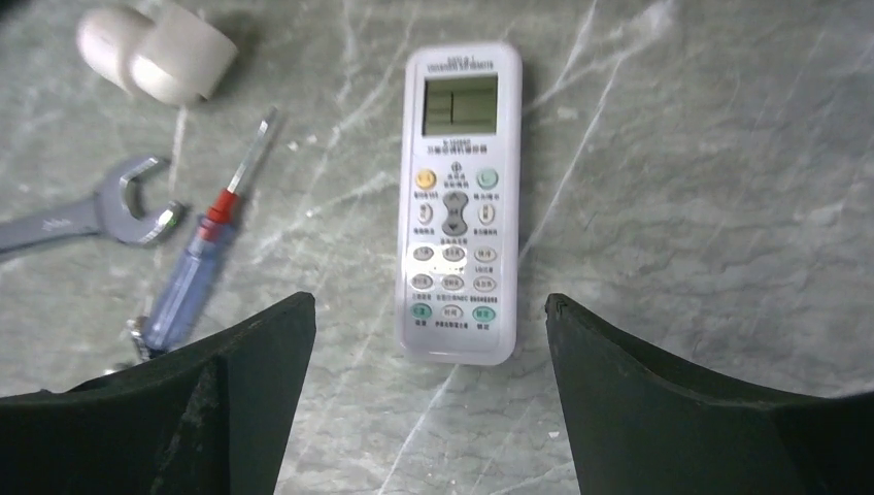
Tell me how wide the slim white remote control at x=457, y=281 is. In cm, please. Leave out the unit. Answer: 4.8
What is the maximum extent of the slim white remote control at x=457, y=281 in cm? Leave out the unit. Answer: 13.0
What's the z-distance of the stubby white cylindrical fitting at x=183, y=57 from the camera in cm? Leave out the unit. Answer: 20.7
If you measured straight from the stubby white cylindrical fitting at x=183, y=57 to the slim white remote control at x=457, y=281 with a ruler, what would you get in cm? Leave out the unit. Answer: 16.5
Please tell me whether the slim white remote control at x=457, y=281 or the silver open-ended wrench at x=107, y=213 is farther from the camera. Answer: silver open-ended wrench
